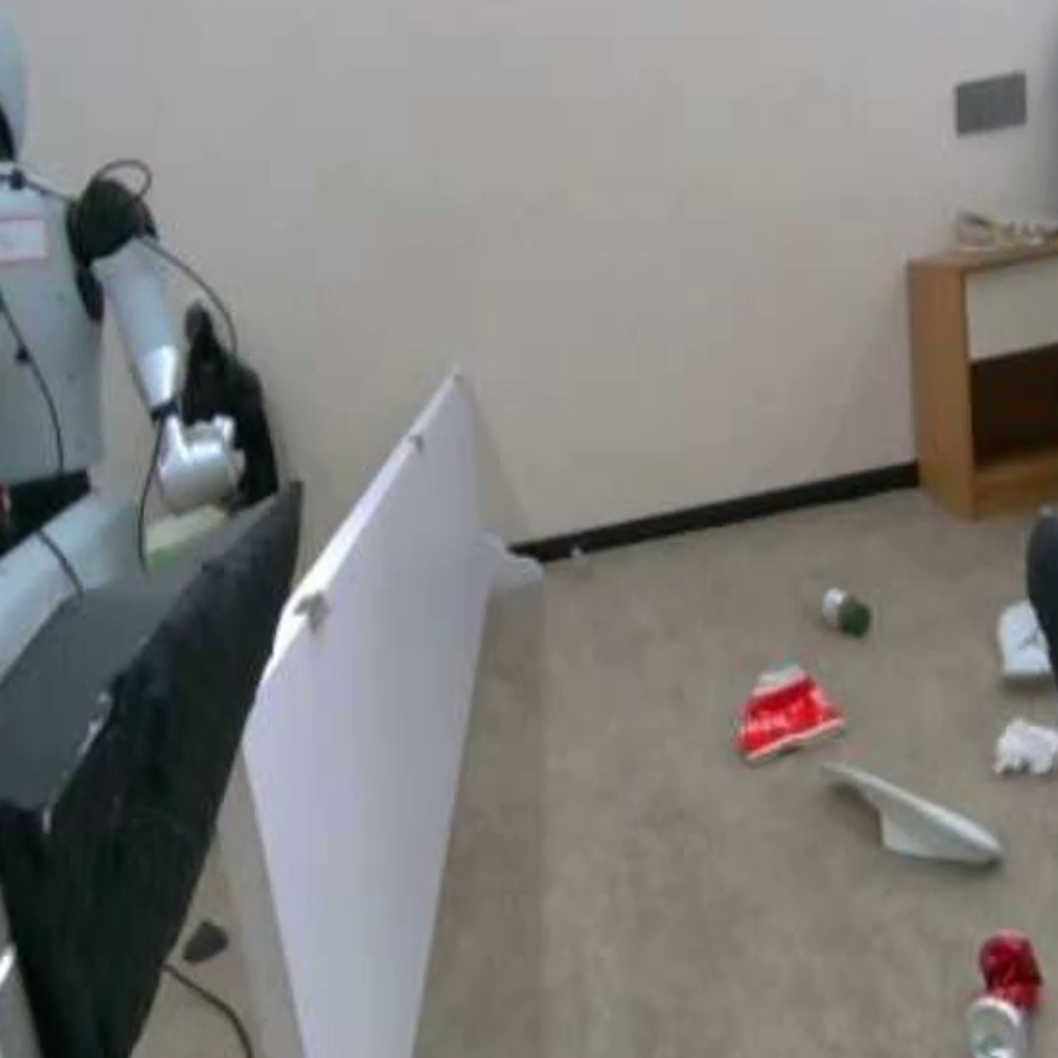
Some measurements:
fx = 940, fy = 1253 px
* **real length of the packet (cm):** 15
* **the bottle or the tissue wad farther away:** bottle
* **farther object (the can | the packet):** packet
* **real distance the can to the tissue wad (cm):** 47
